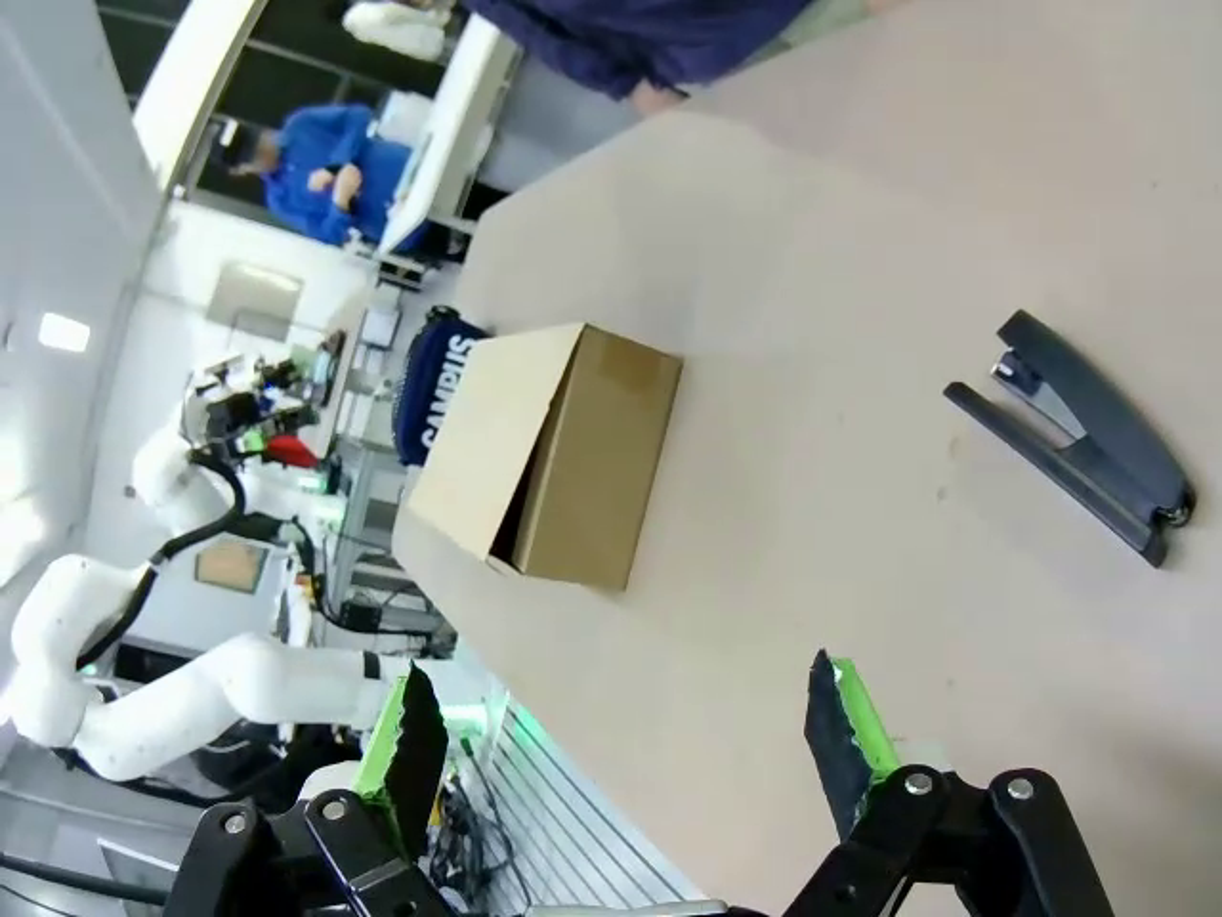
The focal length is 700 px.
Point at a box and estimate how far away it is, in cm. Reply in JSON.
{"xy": [537, 478], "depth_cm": 48.4}
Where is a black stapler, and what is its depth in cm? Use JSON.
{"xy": [1117, 469], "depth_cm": 21.1}
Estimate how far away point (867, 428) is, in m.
0.356
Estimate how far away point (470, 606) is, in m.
0.787
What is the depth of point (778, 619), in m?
0.383
